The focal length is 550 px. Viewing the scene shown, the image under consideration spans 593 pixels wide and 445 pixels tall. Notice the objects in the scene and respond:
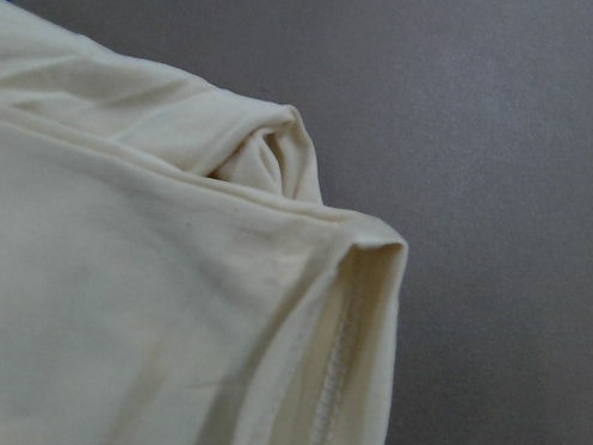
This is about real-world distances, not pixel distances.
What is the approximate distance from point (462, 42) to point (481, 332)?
10.0cm

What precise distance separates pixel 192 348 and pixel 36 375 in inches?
1.62

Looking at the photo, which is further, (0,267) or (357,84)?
(357,84)

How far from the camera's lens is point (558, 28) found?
0.639 ft

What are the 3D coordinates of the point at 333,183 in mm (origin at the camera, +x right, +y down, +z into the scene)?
(12, -13, 177)

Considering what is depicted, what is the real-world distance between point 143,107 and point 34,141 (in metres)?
0.031

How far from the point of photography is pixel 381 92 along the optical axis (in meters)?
0.184

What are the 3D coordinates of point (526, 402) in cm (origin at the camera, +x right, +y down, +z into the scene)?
(7.1, 5.5, 16.9)

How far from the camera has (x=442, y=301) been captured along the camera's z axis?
0.172m

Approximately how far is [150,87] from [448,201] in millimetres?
100

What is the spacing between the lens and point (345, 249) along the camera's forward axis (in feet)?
0.495

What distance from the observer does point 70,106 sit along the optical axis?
163mm

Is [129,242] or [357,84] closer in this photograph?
[129,242]

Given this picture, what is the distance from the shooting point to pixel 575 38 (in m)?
0.195

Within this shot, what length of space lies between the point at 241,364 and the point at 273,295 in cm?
2.1

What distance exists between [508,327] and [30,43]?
169 millimetres

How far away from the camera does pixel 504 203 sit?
180 millimetres

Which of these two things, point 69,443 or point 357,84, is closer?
point 69,443

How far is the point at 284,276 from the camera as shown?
0.155 meters

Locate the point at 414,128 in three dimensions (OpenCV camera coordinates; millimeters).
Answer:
(40, -32, 183)

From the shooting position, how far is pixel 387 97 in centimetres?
18.4
